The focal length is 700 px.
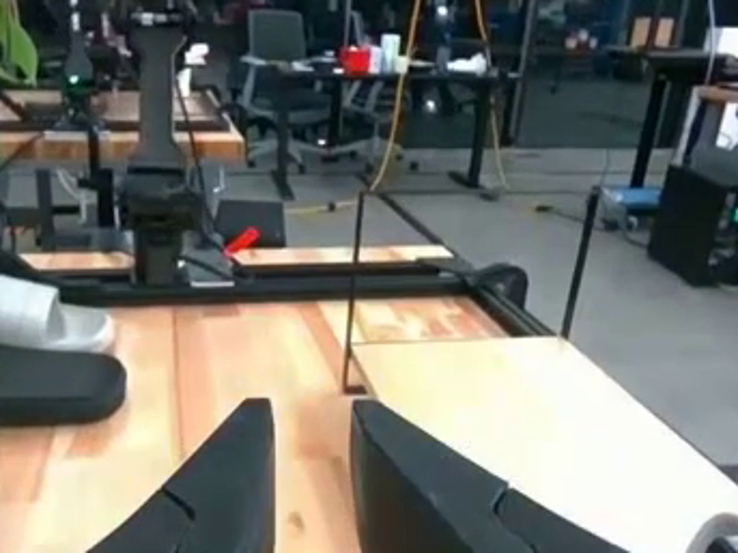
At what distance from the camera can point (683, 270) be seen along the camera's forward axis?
3740 mm

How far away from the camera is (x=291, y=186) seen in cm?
478.6

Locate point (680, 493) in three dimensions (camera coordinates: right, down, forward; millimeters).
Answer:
(193, 137, 465)

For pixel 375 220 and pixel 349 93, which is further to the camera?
pixel 349 93

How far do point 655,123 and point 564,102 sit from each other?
34.56 inches

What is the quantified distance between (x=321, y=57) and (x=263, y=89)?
44.1 centimetres

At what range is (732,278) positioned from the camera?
12.169 ft

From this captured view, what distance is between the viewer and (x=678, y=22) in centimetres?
448.4

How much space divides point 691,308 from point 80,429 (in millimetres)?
3293

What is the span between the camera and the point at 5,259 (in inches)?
27.95

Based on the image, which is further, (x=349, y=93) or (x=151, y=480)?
(x=349, y=93)

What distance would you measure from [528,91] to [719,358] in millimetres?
3039

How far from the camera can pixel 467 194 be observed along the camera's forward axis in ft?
16.327

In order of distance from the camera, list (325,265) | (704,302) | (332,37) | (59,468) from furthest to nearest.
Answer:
(332,37) > (704,302) > (325,265) > (59,468)

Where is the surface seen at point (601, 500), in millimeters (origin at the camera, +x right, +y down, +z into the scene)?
(141, 138, 451)

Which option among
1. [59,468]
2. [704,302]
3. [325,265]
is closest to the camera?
[59,468]

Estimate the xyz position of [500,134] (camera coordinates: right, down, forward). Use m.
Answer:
(0.961, -1.069, 5.568)

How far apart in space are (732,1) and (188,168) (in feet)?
13.970

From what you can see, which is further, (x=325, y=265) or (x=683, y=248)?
(x=683, y=248)

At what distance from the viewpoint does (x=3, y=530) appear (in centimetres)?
41.6

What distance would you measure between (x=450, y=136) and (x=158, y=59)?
16.199 ft

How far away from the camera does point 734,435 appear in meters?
2.401

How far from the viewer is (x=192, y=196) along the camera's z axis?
736mm
